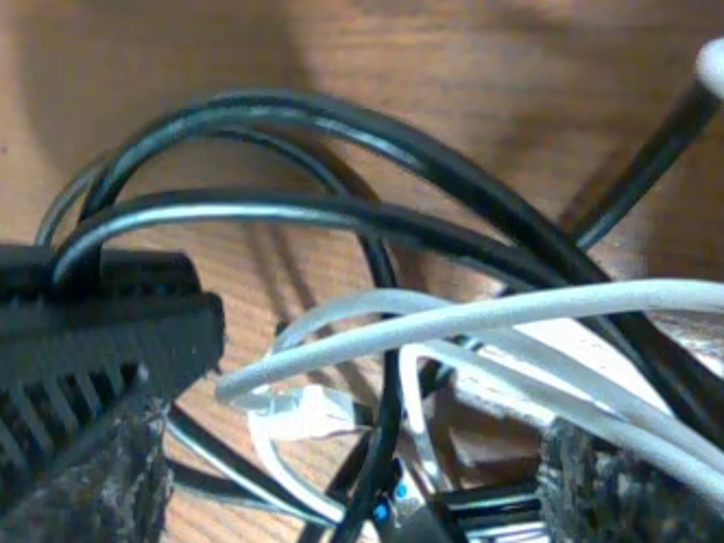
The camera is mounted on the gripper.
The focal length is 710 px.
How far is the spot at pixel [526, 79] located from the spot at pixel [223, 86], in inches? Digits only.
2.9
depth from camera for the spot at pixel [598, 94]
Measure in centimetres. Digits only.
11.4
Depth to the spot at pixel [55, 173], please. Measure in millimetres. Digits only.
206
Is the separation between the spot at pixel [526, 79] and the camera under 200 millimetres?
Yes.
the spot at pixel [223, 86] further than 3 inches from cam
Yes.
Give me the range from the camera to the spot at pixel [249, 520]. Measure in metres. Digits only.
0.187
